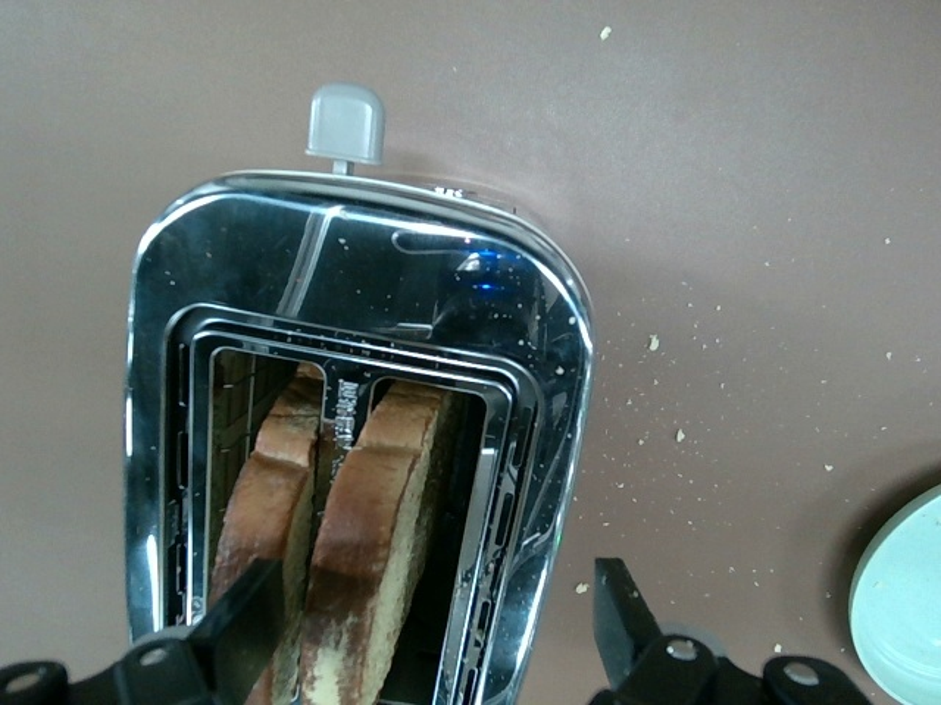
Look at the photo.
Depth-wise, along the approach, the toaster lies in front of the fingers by 0.9 centimetres.
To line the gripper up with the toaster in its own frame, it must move 8.4 centimetres up.
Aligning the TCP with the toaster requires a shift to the left.
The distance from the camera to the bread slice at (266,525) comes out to 15.4 centimetres.
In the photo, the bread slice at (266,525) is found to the left of the gripper.
